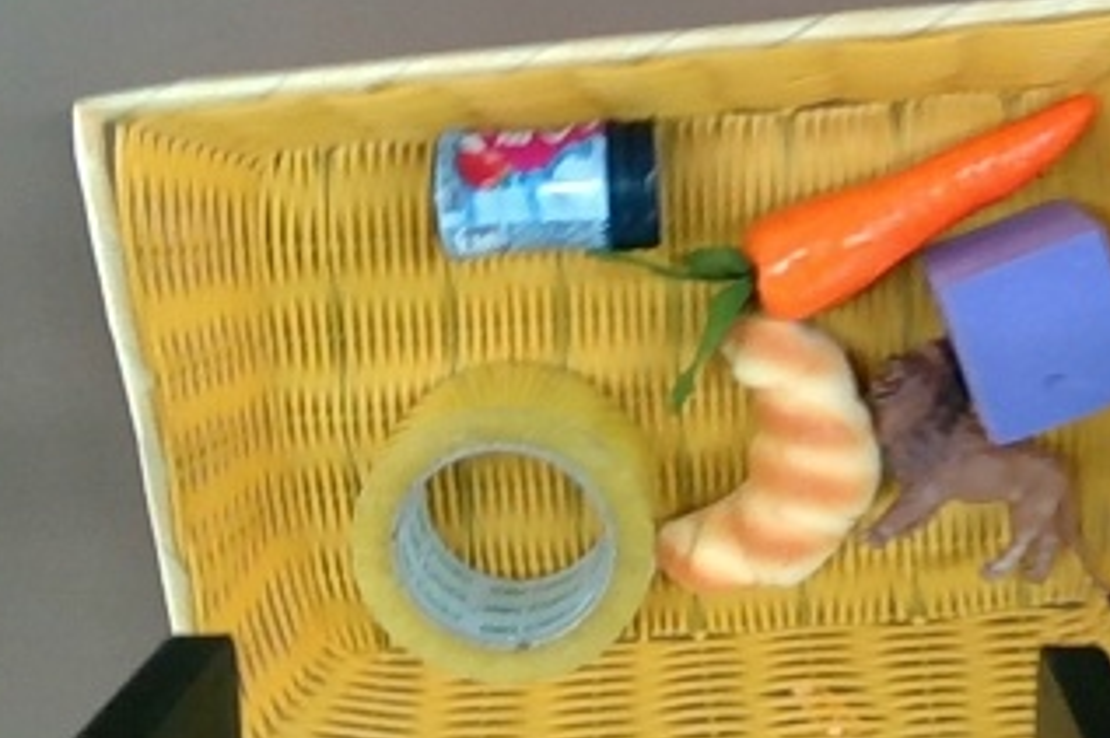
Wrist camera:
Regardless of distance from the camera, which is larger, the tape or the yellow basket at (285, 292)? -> The yellow basket.
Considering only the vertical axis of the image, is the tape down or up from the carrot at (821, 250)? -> Down.
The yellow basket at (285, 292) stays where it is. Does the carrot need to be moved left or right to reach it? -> Left.
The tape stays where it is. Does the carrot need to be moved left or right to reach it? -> Left.
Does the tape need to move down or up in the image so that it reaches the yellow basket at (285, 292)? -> Up.
